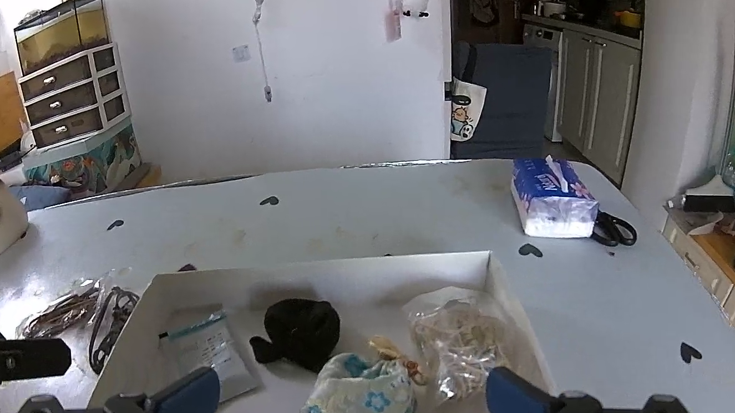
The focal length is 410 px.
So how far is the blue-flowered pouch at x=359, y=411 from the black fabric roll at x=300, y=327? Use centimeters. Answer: 10.2 cm
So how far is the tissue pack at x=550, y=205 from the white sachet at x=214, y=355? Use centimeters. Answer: 38.2 cm
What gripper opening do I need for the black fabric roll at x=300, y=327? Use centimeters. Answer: 6.2 cm
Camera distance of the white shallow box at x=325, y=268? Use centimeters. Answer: 36.4 cm
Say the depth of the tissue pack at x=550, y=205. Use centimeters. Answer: 42.8 cm
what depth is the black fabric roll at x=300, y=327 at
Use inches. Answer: 12.6 in
